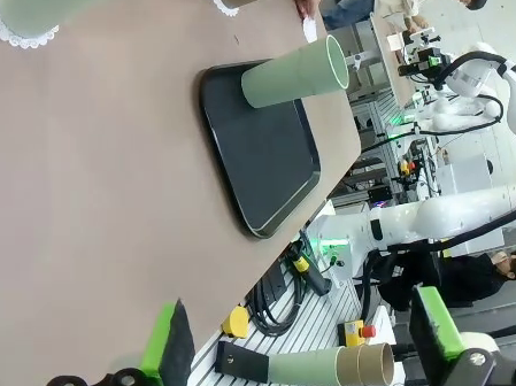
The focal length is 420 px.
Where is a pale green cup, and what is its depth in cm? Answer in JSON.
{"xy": [315, 69], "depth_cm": 59.7}
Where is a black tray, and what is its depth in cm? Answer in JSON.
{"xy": [264, 146], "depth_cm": 68.9}
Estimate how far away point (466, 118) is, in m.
2.438
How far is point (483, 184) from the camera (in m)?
2.519
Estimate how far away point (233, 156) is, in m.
0.595
